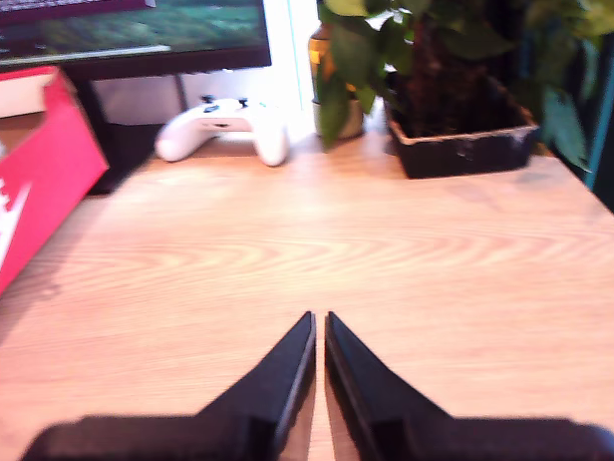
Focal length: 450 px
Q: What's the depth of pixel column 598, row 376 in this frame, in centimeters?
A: Approx. 24.0 centimeters
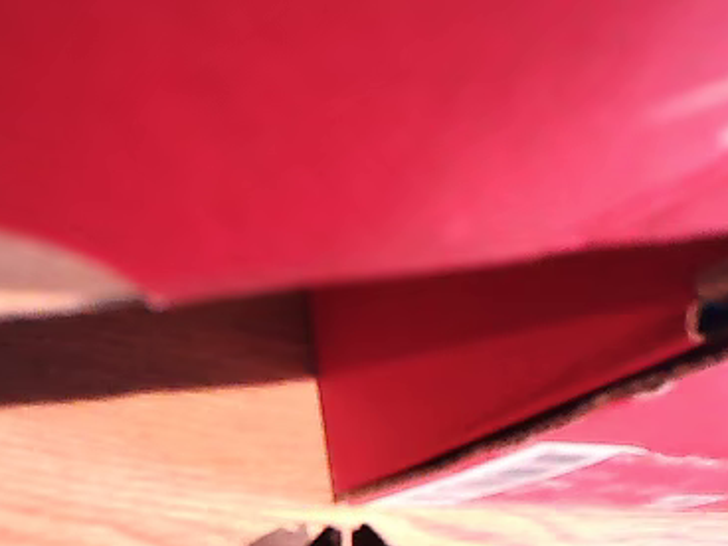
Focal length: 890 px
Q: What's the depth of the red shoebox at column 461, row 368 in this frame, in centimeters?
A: Approx. 13.3 centimeters
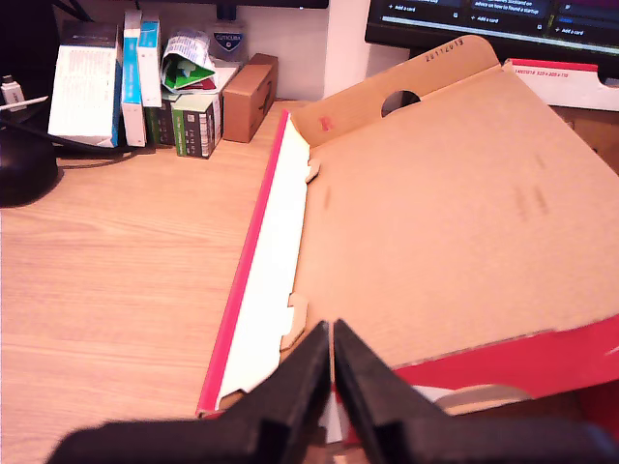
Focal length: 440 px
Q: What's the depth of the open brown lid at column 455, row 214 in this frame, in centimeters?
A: Approx. 26.9 centimeters
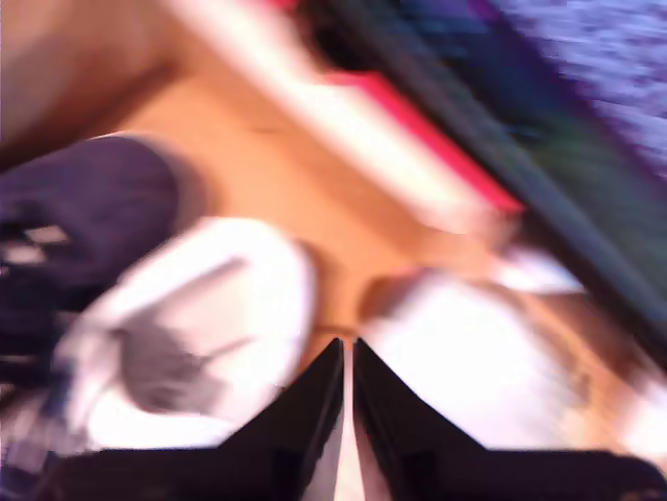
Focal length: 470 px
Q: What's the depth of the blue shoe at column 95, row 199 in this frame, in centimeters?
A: Approx. 22.1 centimeters
